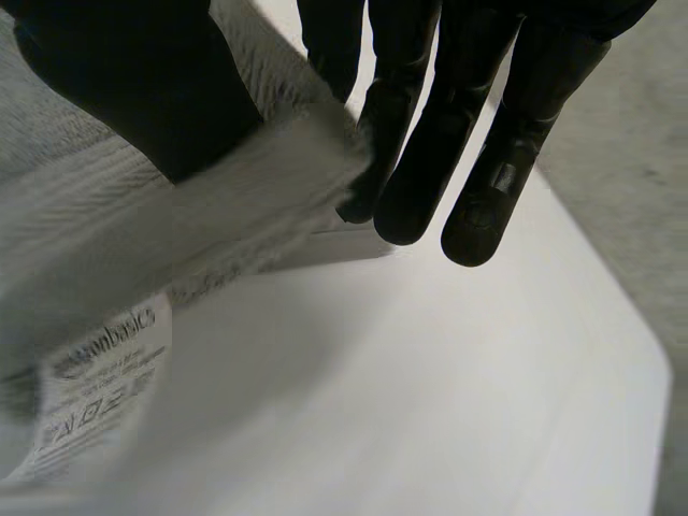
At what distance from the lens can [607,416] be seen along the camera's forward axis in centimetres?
47.8

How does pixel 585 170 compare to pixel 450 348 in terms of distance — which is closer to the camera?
pixel 450 348

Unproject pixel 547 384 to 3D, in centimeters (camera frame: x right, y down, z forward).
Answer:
(22.4, 14.0, 45.4)

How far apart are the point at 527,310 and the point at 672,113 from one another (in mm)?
296

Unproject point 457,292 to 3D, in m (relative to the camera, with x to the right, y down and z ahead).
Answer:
(0.123, 0.040, 0.444)

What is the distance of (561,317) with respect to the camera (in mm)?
507

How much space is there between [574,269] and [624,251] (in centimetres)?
8.6

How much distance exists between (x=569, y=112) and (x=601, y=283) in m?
0.236

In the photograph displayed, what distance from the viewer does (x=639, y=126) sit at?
1.720 feet

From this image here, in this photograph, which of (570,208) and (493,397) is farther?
(570,208)

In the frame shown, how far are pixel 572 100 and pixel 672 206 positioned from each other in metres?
0.185

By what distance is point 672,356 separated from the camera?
58.1 cm

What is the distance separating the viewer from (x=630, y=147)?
0.537 metres

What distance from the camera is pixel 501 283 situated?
48.1 cm

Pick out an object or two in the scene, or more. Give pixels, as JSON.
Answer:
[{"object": "white care label", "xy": [103, 392]}]

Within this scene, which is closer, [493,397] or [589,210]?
[493,397]

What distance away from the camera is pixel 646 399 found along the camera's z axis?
0.525m

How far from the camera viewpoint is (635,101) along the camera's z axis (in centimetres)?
51.9
